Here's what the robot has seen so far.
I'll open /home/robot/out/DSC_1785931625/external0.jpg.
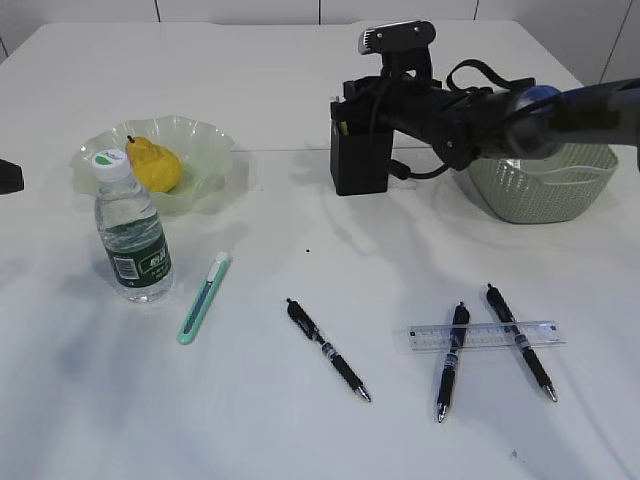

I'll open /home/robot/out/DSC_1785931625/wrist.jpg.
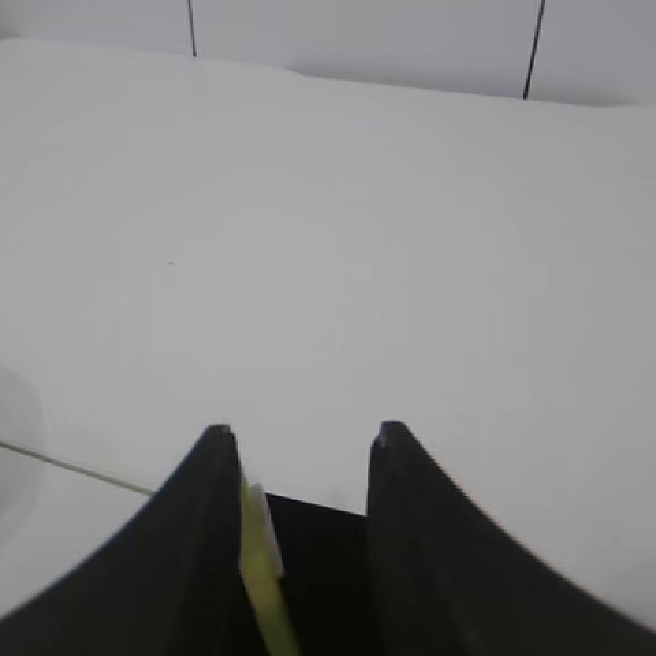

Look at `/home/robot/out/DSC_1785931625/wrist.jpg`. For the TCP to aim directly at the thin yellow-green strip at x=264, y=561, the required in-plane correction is 0.9cm to the left and 5.4cm down.
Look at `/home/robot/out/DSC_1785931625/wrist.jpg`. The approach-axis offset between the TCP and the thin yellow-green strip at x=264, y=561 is 2.6cm.
